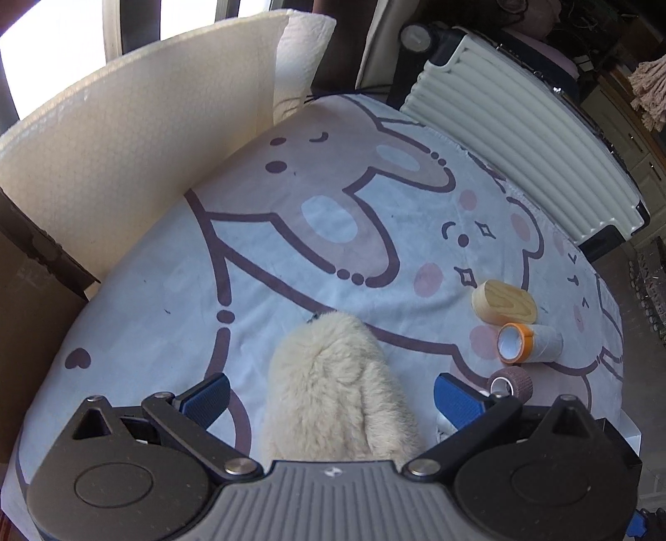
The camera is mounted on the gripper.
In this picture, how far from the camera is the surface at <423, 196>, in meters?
It's 0.37 m away.
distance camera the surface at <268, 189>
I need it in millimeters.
It's roughly 315 mm from the lens.
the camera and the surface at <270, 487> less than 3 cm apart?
No.
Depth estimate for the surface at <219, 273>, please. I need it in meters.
Somewhere near 0.27 m.
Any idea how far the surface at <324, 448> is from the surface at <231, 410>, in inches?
Somewhere around 4 in.
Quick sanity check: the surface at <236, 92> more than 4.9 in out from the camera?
Yes.
